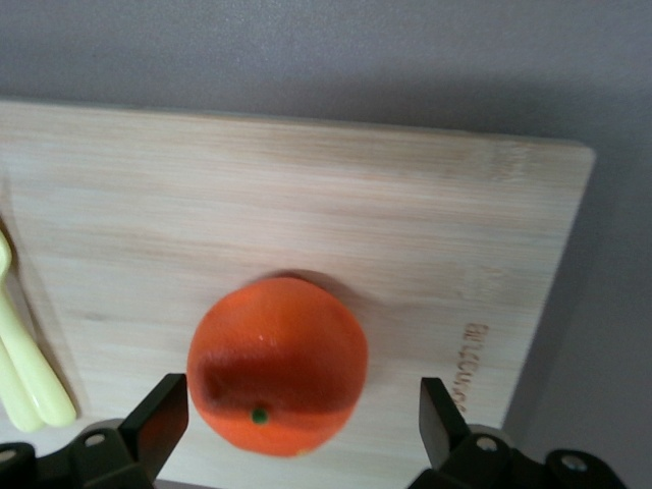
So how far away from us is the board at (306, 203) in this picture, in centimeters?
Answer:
17.0
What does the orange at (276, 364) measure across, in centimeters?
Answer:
7.4
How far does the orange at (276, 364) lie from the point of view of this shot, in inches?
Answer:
5.7
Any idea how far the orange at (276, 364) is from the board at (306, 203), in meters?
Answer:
0.067
